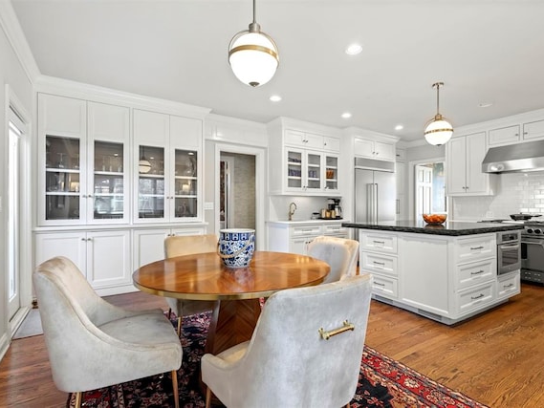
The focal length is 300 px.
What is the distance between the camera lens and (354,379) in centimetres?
110

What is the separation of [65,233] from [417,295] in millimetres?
3843

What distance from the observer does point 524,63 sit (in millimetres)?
2882

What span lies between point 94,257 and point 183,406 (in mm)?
2608

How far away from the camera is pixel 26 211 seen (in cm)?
320

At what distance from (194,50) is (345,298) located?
2642mm

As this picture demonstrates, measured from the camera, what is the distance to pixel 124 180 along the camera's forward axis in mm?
3842

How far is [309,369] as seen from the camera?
93 cm

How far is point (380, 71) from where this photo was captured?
3.11m

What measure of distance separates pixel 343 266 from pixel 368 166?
389 cm

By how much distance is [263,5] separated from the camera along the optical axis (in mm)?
2110

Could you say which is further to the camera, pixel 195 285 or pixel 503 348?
pixel 503 348

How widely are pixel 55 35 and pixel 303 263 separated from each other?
8.98 feet

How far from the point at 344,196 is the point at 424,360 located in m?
3.71

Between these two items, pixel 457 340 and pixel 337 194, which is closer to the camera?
pixel 457 340

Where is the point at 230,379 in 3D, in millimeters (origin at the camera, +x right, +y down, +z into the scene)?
(-143, 620, 1065)

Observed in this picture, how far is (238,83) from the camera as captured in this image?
3.50m

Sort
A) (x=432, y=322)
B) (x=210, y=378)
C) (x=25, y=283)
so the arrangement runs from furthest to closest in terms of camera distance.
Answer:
(x=25, y=283), (x=432, y=322), (x=210, y=378)

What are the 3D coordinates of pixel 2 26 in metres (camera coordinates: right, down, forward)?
(-1.95, -1.29, 2.28)

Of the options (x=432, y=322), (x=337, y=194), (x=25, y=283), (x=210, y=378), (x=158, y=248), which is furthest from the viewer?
(x=337, y=194)

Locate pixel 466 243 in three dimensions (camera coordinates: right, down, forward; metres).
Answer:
(1.80, 0.36, 2.69)

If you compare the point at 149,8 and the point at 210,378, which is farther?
the point at 149,8

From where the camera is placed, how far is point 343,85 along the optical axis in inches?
138
